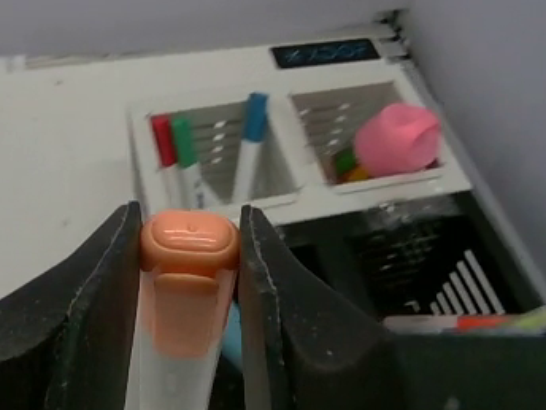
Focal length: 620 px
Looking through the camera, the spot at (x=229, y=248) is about 13.9 centimeters away.
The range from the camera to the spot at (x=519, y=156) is 55.1 centimeters.
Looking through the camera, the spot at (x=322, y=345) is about 7.4 centimeters away.
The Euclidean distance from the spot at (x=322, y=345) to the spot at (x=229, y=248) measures 6.7 centimeters.
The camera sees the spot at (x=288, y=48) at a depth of 62.3 centimeters.
